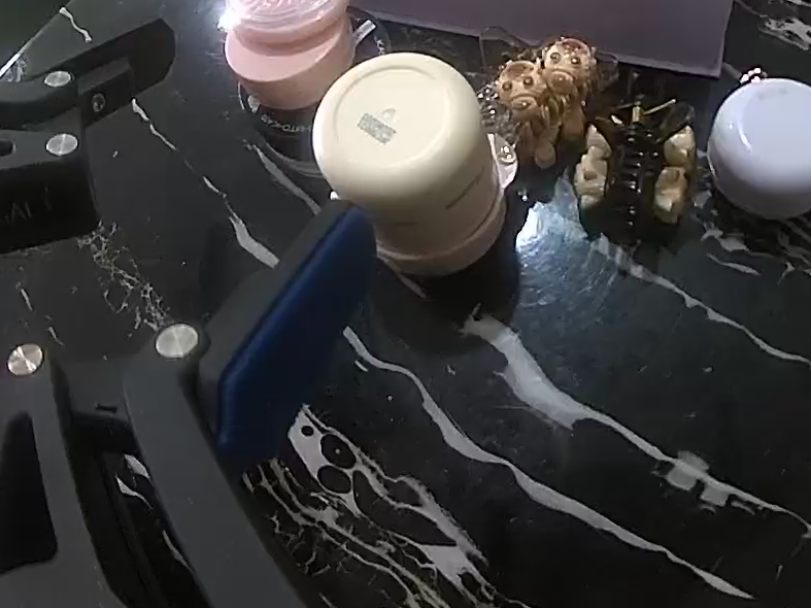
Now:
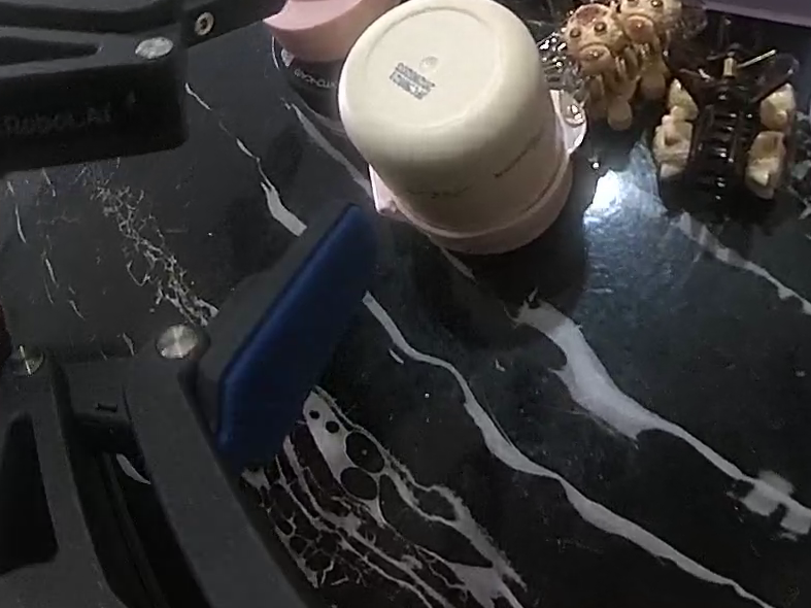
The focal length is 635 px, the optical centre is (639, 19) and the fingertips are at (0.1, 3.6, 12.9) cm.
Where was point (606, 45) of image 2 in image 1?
[533, 96]
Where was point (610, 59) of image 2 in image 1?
[536, 108]
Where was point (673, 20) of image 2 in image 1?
[589, 74]
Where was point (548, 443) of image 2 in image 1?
[496, 435]
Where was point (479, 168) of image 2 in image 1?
[433, 201]
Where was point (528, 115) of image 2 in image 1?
[473, 157]
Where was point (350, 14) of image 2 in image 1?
[314, 69]
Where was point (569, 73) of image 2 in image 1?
[501, 120]
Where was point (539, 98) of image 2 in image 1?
[481, 142]
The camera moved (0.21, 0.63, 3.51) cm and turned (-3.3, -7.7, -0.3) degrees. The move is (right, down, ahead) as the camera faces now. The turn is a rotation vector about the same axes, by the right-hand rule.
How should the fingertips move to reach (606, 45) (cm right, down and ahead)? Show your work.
In image 1: (533, 96)
Lens distortion: too large to triangulate
Depth: about 18.6 cm
Right of the camera = (x - centre x) * depth / focal length = (606 - 639) * 18.6 / 635 = -1.0 cm
Down from the camera = (y - centre y) * depth / focal length = (45 - 19) * 18.6 / 635 = 0.8 cm
From the fingertips = (right, down, depth) - fingertips = (-1.0, 0.8, 18.6) - (0.1, 3.6, 12.9) = (-1.1, -2.8, 5.7) cm
Would closing now pinch that exact spot? no
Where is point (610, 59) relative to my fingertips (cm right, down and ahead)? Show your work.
In image 1: (536, 108)
Lens distortion: too large to triangulate
Depth: about 18.5 cm
Right of the camera = (x - centre x) * depth / focal length = (610 - 639) * 18.5 / 635 = -0.8 cm
Down from the camera = (y - centre y) * depth / focal length = (59 - 19) * 18.5 / 635 = 1.2 cm
From the fingertips = (right, down, depth) - fingertips = (-0.8, 1.2, 18.5) - (0.1, 3.6, 12.9) = (-0.9, -2.4, 5.6) cm
Would closing now pinch that exact spot? no
